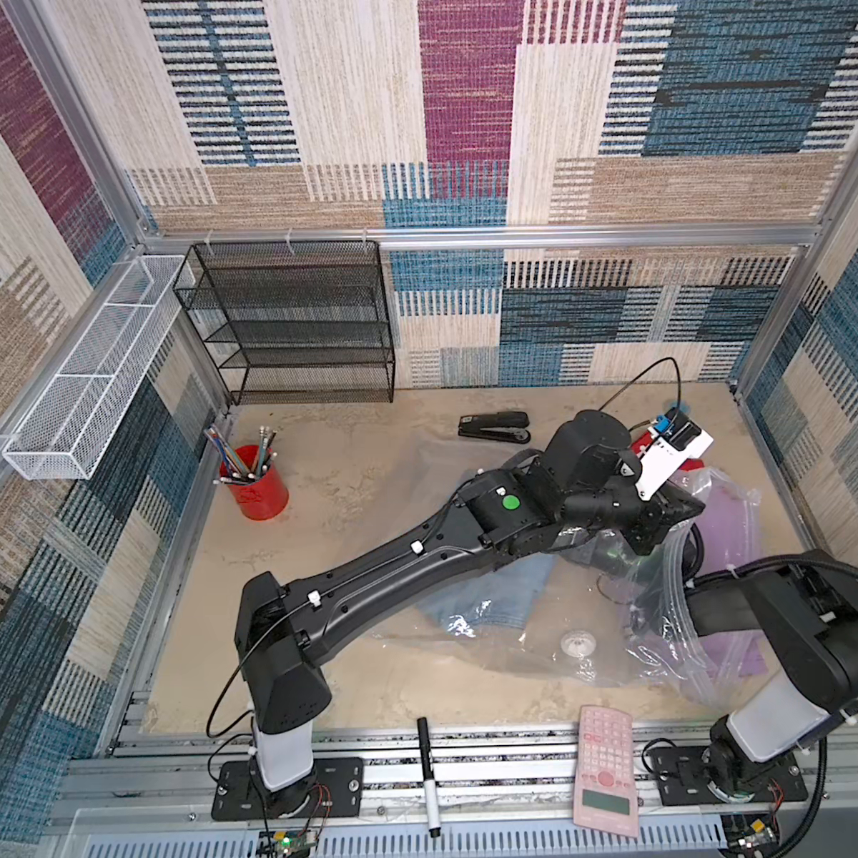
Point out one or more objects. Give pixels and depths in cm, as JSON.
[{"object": "lilac folded garment", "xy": [733, 530], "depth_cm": 77.3}, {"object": "clear plastic vacuum bag", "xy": [596, 604], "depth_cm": 79.7}, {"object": "blue folded garment", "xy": [503, 597], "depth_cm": 81.0}, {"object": "pens in cup", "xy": [238, 475], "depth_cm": 89.2}, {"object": "pink calculator", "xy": [604, 746], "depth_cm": 76.7}, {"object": "black stapler", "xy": [477, 426], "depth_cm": 112.7}]
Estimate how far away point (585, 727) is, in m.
0.788
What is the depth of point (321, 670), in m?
0.446
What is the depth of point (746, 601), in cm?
52.7
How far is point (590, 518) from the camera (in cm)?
55.0
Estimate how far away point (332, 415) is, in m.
1.197
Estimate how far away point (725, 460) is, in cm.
111.4
